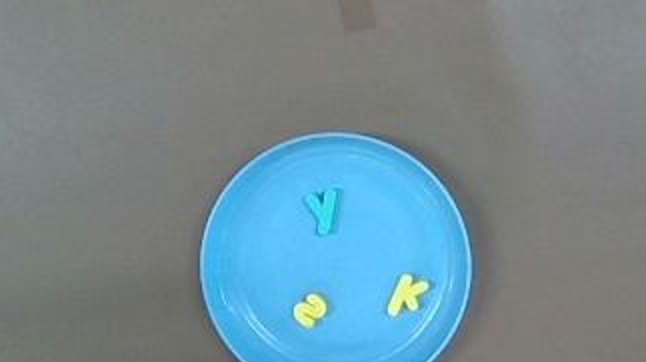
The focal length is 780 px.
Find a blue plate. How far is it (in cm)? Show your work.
Position in the image: (339, 347)
Opposite edges: (216, 327), (455, 207)
Size in pixels = √((455 - 216)² + (327 - 207)²) = 267 px
True size ≈ 19.7 cm
Distance = focal length · true size / size in pixels = 780 · 19.7 / 267 = 57.6 cm
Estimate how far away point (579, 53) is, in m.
0.577
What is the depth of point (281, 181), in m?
0.576
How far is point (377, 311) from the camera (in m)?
0.588
